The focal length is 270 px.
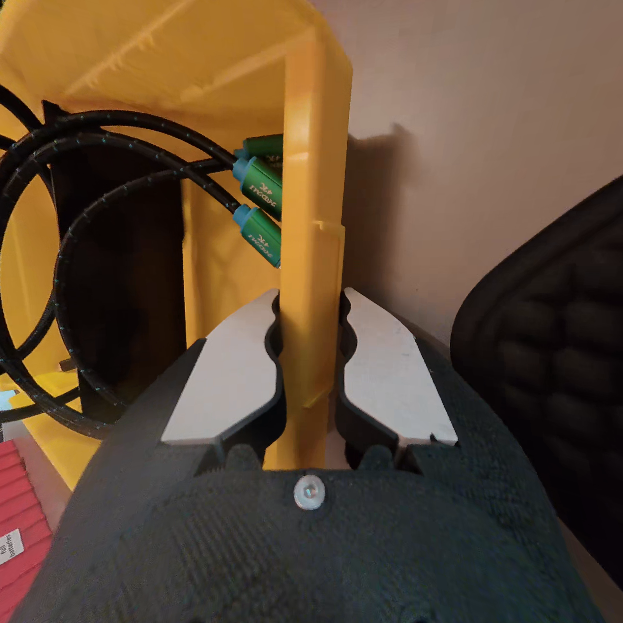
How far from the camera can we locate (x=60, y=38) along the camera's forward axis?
10.1 cm

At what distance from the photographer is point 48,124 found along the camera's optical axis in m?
0.129

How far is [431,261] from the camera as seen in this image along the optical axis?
12.5cm

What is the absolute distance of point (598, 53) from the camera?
8.8cm

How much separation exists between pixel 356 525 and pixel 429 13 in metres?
0.179

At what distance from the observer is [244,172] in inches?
4.96

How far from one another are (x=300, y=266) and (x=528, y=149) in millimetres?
97

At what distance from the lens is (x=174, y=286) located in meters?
0.213

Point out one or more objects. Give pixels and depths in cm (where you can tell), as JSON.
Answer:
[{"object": "HDMI cables", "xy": [258, 186]}, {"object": "yellow bin", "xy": [313, 199], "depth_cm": 9.8}]

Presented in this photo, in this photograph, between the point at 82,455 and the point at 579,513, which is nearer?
the point at 579,513

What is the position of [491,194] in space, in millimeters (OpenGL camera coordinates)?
(74, 48, -109)

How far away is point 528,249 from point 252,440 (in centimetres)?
11.3

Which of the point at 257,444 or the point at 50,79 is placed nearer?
the point at 257,444

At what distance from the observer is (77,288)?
158mm

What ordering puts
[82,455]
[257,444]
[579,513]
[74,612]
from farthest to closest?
[82,455] > [579,513] > [257,444] > [74,612]

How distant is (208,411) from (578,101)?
0.157m

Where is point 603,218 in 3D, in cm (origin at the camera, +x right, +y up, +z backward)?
(9.0, 2.9, -8.2)

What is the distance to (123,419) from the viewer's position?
0.218 ft
